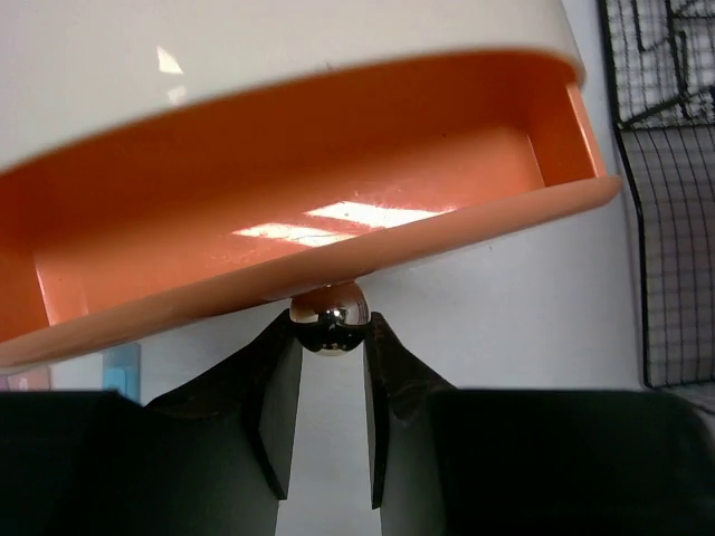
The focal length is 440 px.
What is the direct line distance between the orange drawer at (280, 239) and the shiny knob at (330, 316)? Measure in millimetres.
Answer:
Around 36 millimetres, point to point.
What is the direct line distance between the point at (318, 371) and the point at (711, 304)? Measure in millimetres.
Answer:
Around 328 millimetres, point to point.
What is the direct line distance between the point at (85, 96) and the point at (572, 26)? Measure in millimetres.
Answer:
Around 401 millimetres, point to point.
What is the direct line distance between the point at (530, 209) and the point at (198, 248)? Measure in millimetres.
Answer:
Around 98 millimetres, point to point.
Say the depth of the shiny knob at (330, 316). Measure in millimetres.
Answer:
I'd say 118 millimetres.
